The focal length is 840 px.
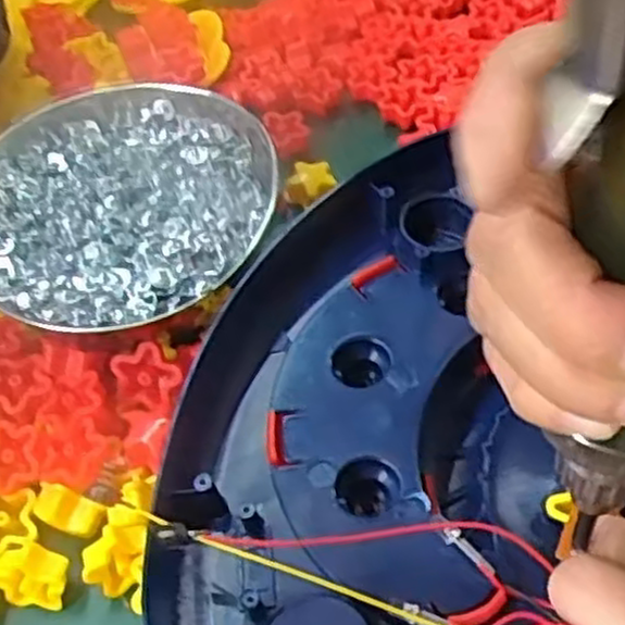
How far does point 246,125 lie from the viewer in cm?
36.7

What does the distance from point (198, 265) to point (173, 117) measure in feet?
0.311

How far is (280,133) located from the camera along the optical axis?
0.419 metres

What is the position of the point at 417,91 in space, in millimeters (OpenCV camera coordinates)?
(54, -112, 430)

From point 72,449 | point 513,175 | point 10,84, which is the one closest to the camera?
point 513,175

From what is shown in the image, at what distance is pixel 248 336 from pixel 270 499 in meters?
0.066

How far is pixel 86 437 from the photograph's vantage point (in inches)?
11.82

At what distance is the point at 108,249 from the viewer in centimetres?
32.9

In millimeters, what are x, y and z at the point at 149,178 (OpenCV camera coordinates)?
(-69, -56, 356)

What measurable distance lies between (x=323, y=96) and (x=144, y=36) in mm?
96

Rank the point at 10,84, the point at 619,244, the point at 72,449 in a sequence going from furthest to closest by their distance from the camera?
the point at 10,84
the point at 72,449
the point at 619,244

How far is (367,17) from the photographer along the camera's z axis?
1.509 feet

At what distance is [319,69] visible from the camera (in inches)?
17.22

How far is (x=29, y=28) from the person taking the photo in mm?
480

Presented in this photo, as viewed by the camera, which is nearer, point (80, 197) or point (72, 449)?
point (72, 449)

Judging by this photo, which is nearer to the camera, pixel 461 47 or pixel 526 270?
pixel 526 270

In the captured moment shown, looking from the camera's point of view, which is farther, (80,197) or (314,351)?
(80,197)

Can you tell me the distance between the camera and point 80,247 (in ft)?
1.101

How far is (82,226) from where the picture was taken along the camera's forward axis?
343mm

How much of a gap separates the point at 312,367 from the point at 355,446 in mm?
37

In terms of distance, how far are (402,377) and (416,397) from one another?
0.033ft

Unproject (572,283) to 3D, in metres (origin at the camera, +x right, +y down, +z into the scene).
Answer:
(0.048, -0.005, 0.155)

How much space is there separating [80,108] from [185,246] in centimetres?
10.3
